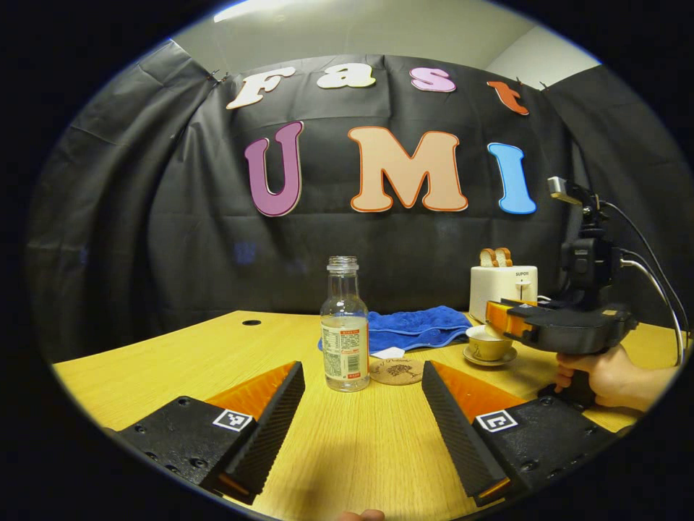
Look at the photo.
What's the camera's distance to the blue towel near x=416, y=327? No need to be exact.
Looking through the camera, the blue towel near x=416, y=327 is about 46cm away.

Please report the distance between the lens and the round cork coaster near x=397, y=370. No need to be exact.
Seen from the camera, the round cork coaster near x=397, y=370 lies at a depth of 31cm.

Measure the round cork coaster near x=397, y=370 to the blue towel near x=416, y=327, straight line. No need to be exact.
Between the round cork coaster near x=397, y=370 and the blue towel near x=416, y=327, the distance is 17cm.

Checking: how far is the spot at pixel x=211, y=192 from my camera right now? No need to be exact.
From the lens, the spot at pixel x=211, y=192 is about 67cm away.

